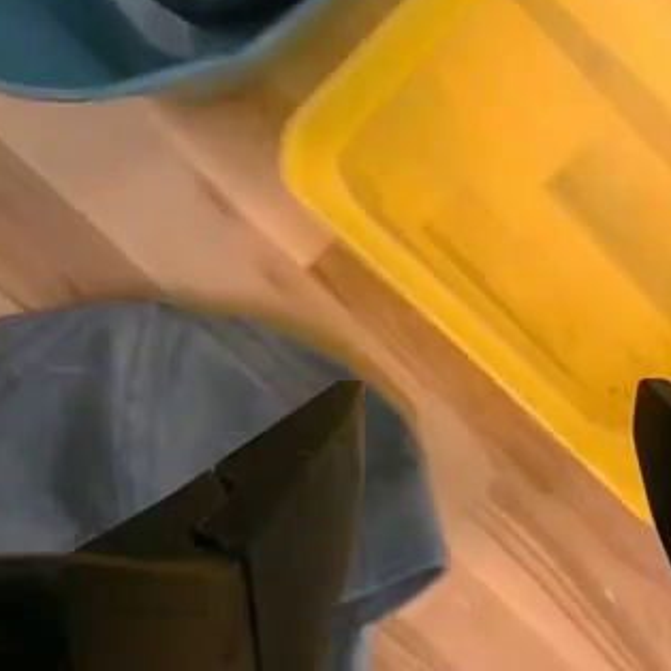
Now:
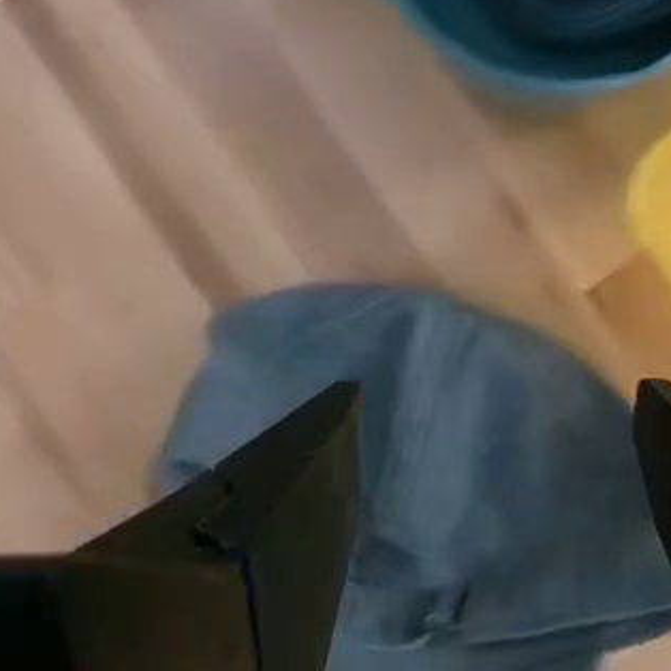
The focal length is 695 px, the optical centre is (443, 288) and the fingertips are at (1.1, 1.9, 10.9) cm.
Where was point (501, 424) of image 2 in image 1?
[234, 422]
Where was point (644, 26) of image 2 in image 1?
out of view
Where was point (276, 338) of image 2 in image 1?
out of view
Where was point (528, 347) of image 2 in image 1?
[243, 339]
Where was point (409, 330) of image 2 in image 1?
[108, 346]
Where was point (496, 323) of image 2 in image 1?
[205, 321]
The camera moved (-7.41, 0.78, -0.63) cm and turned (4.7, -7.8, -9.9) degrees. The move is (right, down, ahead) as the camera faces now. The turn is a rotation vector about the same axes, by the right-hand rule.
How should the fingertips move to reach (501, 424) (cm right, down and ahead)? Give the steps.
In image 1: (234, 422)
Lens distortion: small
Without the rotation = (234, 422) rotated by (-4.7, 7.8, 9.9) degrees = (306, 447)
Shift in x = 306 - 501 = -195 px
Pixels from centre = 306 - 443 = -137 px
Depth = (focal length * move right - pixels from centre * move ahead) / shift = (695 * (-7.41) - (-137) * (-0.63)) / (-195) = (-5149.95 - 86.31) / (-195) = -5236.26 / (-195) = 26.9 cm
Right of the camera = (x - centre x) * depth / focal length = (501 - 443) * 26.9 / 695 = 2.2 cm
Down from the camera = (y - centre y) * depth / focal length = (424 - 288) * 26.9 / 695 = 5.3 cm
Offset = (right, down, depth) - fingertips = (2.2, 5.3, 26.9) - (1.1, 1.9, 10.9) = (1.1, 3.4, 16.0) cm
Would closing now pinch that exact spot? no
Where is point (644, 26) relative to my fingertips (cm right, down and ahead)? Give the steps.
In image 1: out of view, so can't triangulate
Estimated depth ~ 24.0 cm
Right of the camera = (x - centre x) * depth / focal length = (644 - 443) * 24.0 / 695 = 6.9 cm
Down from the camera = (y - centre y) * depth / focal length = (26 - 288) * 24.0 / 695 = -9.0 cm
Offset = (right, down, depth) - fingertips = (6.9, -9.0, 24.0) - (1.1, 1.9, 10.9) = (5.8, -10.9, 13.1) cm
Would closing now pinch that exact spot? no
